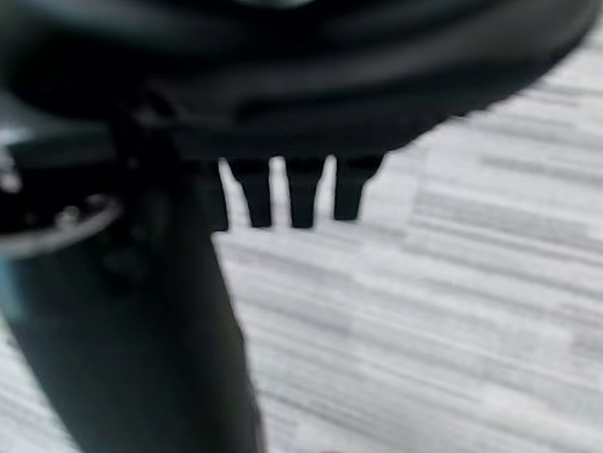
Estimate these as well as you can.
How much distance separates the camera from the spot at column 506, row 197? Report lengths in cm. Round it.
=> roughly 64 cm
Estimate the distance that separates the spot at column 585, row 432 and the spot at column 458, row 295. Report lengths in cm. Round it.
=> roughly 23 cm
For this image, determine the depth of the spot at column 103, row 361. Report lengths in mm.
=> roughly 64 mm
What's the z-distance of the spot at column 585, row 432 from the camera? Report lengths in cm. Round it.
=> roughly 50 cm
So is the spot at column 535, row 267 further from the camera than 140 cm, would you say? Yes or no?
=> no
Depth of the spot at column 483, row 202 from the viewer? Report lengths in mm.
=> roughly 643 mm
